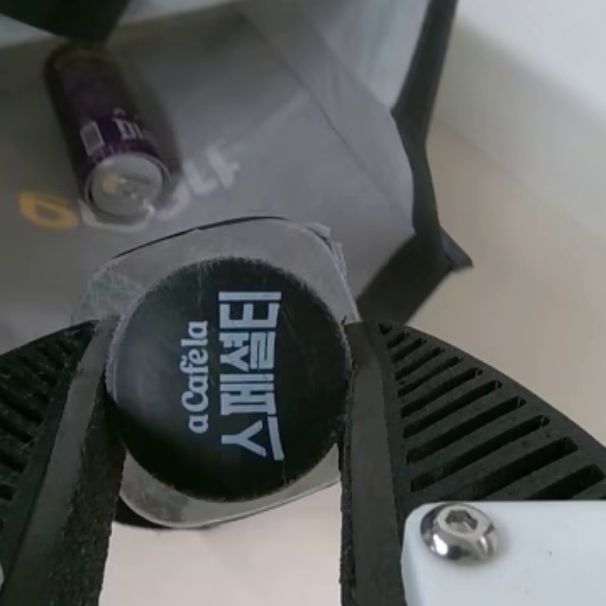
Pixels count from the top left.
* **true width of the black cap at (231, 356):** 3 cm.
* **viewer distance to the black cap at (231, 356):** 10 cm.
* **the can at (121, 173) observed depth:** 42 cm.
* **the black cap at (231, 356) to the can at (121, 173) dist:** 34 cm.
